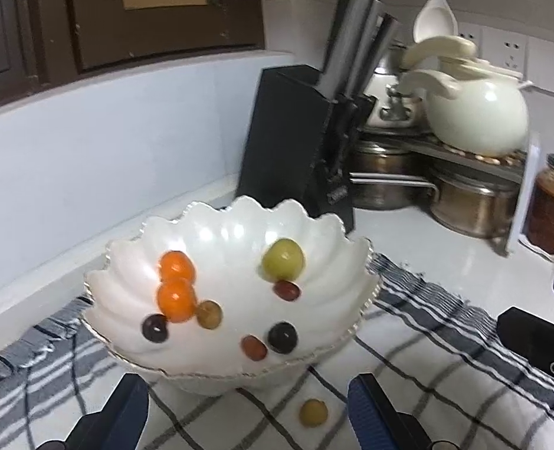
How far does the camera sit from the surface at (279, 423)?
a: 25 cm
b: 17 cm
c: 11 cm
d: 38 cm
a: 25 cm
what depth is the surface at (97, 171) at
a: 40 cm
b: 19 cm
a: 40 cm
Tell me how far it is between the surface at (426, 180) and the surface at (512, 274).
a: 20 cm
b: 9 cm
a: 20 cm
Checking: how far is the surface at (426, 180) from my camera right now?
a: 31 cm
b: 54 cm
b: 54 cm
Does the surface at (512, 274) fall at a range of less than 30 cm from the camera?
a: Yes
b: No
b: No
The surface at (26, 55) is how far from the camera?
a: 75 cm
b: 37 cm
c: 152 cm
b: 37 cm
